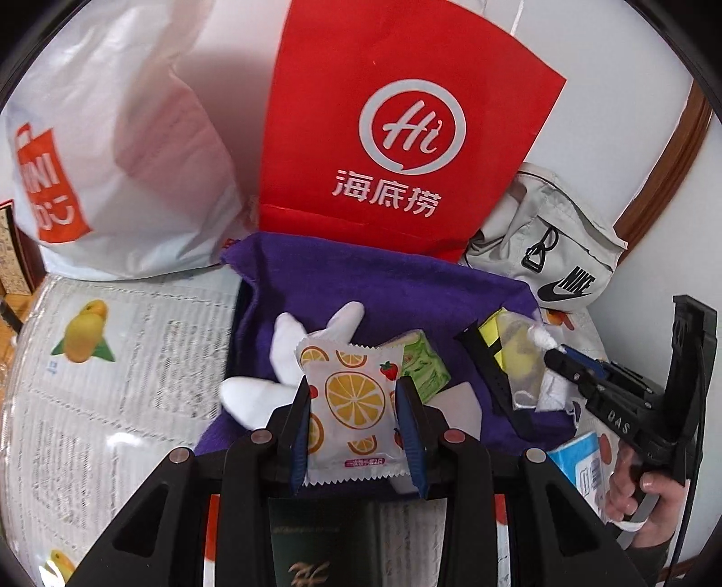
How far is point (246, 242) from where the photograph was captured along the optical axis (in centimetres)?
21.0

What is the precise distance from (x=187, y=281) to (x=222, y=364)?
8.9cm

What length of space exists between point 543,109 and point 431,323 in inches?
9.36

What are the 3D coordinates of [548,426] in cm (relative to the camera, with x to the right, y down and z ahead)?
(18.5, 10.9, 20.5)

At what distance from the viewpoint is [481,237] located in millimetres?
306

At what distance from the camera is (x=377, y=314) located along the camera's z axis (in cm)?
25.7

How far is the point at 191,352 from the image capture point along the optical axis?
0.187 metres

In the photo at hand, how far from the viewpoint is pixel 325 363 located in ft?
0.429

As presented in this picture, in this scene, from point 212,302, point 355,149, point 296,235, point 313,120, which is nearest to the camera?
point 313,120

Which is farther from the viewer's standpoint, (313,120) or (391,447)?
(313,120)

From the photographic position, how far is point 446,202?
0.765 ft

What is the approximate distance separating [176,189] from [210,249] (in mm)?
71

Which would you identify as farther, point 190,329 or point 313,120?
point 190,329

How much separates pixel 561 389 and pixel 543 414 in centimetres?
4.0

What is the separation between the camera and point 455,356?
25.6cm

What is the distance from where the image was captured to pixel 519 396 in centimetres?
21.1

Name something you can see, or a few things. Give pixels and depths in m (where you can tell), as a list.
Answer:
- white plastic bag (113, 158)
- green packet (424, 366): 0.199 m
- blue tissue pack (582, 460)
- red paper bag (406, 135): 0.179 m
- purple felt bin (384, 280): 0.274 m
- white plush toy (289, 352)

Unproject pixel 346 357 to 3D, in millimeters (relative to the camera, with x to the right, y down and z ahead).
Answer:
(-5, 22, 136)
